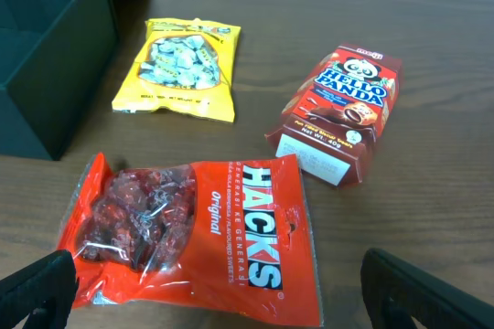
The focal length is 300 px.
How far must the end effector move forward until its tips are level with the Hello Panda pack at (338,110) in m? Reply in plain English.
Approximately 0.159 m.
distance left right from fingers to the Hello Panda pack at (338,110) in m? Reply in plain English.
Probably 0.097 m to the right.
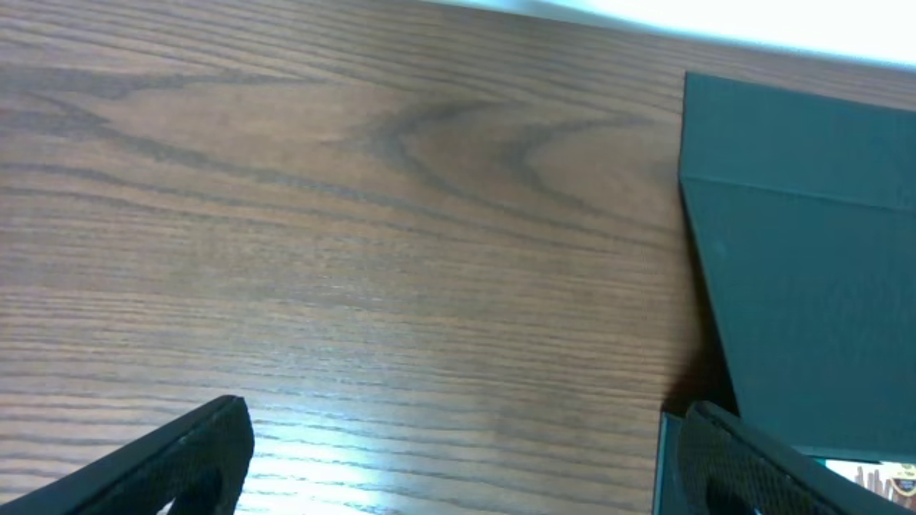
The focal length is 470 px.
How far must the end effector move forward until its tips are level with the lid at (799,159) in m? Reply in plain English.
Approximately 0.268 m.
distance left right from fingers to the lid at (799,159) in m? Reply in plain English.
Probably 0.250 m to the right.
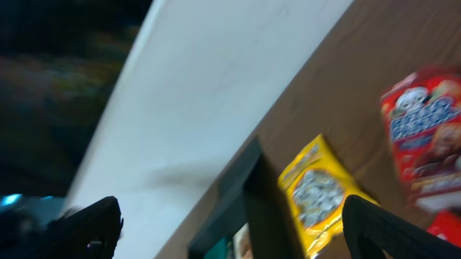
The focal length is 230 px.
How far must the end effector move forward until its tips are level with the Hello Panda pack at (421,101) in m? Reply in plain English.
Approximately 0.157 m.
distance left right from fingers to the Hello Panda pack at (421,101) in m? Reply in plain English.
Probably 0.198 m to the right.
